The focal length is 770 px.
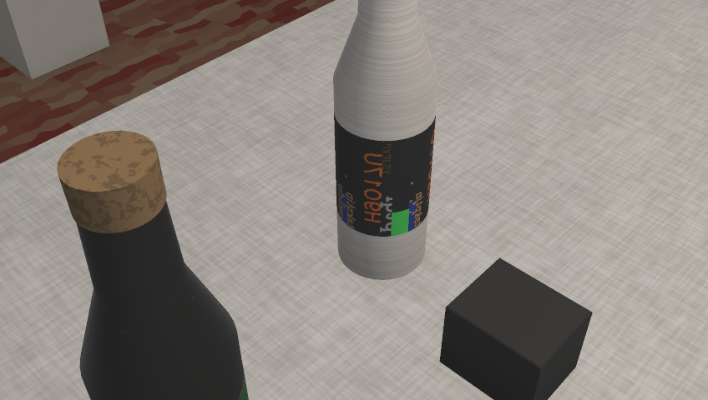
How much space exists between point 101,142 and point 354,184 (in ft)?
0.769

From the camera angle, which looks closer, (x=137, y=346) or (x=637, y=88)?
(x=137, y=346)

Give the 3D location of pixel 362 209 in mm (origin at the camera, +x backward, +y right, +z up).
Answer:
(-473, 5, -6)

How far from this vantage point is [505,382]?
1.391 feet

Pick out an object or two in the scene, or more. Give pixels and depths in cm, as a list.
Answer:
- box (513, 335): 41.2 cm

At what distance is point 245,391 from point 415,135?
0.183 m

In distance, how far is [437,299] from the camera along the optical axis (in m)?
0.498

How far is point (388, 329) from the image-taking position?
1.575ft

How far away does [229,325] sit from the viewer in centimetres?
29.8

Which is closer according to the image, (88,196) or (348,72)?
(88,196)

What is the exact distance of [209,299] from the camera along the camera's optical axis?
288 millimetres

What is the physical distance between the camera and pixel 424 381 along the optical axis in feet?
1.481

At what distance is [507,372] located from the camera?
16.47 inches

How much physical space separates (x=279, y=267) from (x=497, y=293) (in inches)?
6.16

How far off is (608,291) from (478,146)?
0.168 m

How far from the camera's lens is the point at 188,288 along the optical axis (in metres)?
0.273

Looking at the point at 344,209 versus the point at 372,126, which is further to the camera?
the point at 344,209

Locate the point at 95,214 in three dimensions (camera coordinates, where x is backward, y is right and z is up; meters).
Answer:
(-0.232, -0.078, -0.004)
